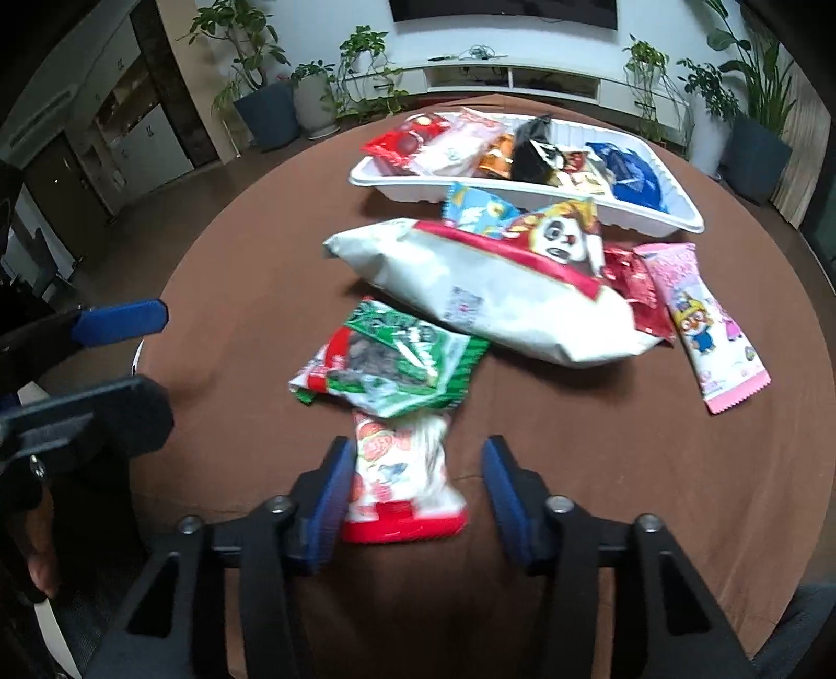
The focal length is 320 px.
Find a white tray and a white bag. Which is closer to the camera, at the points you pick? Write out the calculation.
White tray: at (405, 189), depth ≈ 20.9 cm
White bag: at (457, 279), depth ≈ 14.0 cm
Compare the depths: 14.0 < 20.9
Closer to the camera: white bag
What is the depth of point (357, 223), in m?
0.219
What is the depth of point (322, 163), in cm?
31.0
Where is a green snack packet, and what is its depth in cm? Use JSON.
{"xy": [393, 364], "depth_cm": 13.7}
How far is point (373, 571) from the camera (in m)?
0.106
